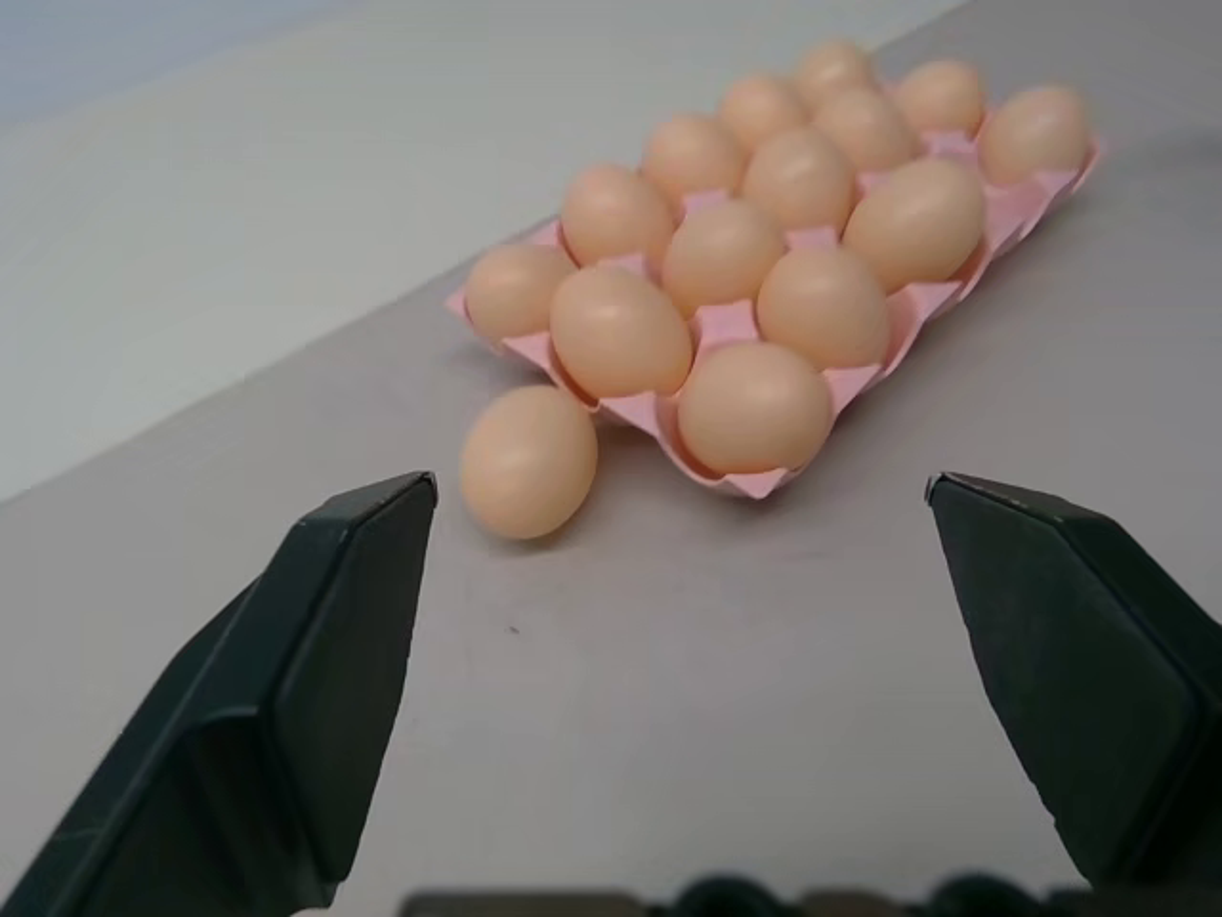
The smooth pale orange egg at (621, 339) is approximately 3.9 centimeters in width.
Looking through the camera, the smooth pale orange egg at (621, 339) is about 21.0 centimeters away.
